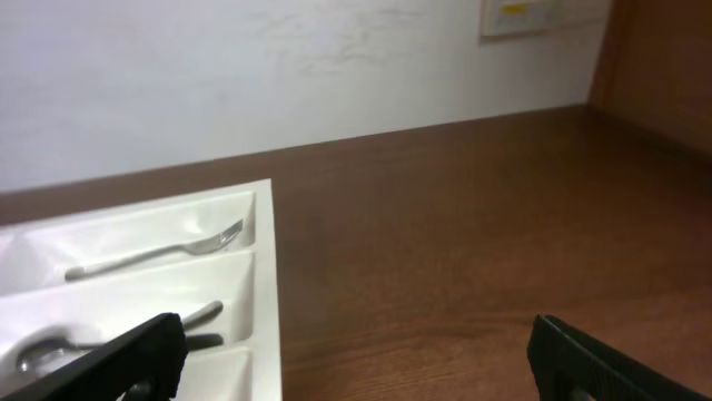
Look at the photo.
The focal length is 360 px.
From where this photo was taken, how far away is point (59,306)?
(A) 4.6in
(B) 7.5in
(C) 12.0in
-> C
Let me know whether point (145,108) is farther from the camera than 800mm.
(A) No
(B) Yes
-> A
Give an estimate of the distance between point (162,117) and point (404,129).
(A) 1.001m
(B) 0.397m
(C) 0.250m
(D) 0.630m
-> B
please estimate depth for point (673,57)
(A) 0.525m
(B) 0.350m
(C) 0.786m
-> A
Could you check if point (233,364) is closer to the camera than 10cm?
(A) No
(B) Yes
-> A
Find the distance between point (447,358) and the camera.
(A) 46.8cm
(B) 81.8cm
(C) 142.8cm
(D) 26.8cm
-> D
